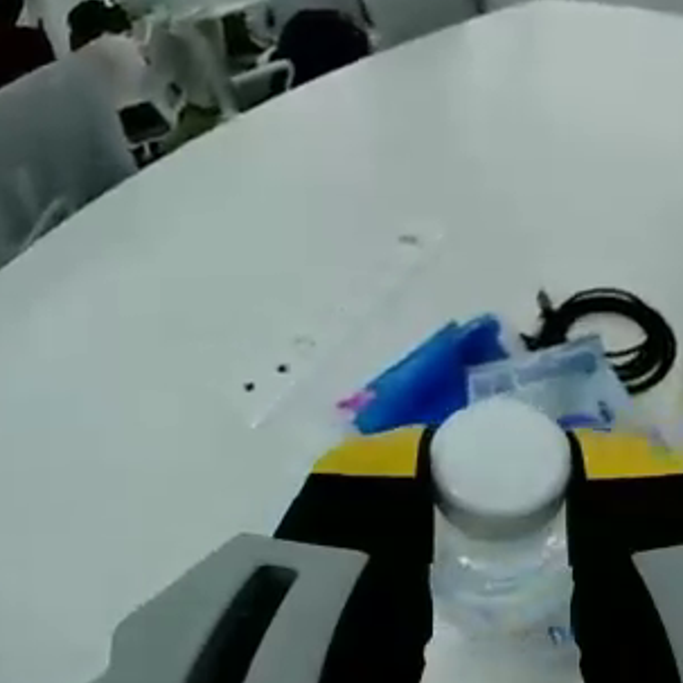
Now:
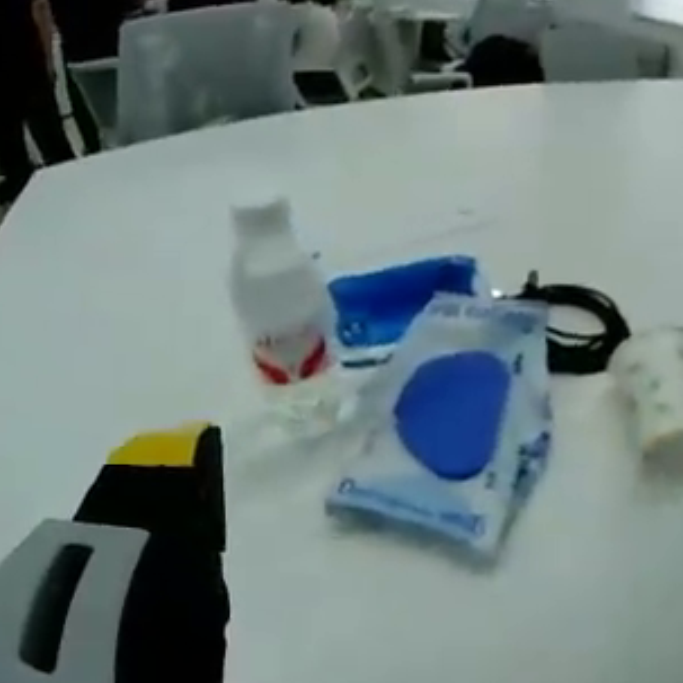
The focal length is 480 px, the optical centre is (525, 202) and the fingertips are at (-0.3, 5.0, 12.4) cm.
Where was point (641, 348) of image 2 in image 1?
out of view
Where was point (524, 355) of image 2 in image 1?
[603, 399]
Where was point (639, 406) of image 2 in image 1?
out of view
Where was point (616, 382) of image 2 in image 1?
out of view
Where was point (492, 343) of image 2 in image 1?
[567, 402]
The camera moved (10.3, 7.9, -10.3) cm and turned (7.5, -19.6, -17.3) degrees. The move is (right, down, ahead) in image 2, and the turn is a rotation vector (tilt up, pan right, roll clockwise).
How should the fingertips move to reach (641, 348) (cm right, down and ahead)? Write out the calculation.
Same point in image 1: out of view, so can't triangulate
Depth by eye ~ 33.2 cm
Right of the camera ~ 8.5 cm
Down from the camera ~ 10.6 cm
Offset = (right, down, depth) - fingertips = (8.5, 10.6, 33.2) - (-0.3, 5.0, 12.4) = (8.8, 5.6, 20.8) cm
Between the fingers? no
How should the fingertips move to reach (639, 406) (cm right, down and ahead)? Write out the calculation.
Same point in image 1: out of view, so can't triangulate
Depth by eye ~ 30.9 cm
Right of the camera ~ 8.0 cm
Down from the camera ~ 14.3 cm
Offset = (right, down, depth) - fingertips = (8.0, 14.3, 30.9) - (-0.3, 5.0, 12.4) = (8.3, 9.3, 18.5) cm
Between the fingers? no
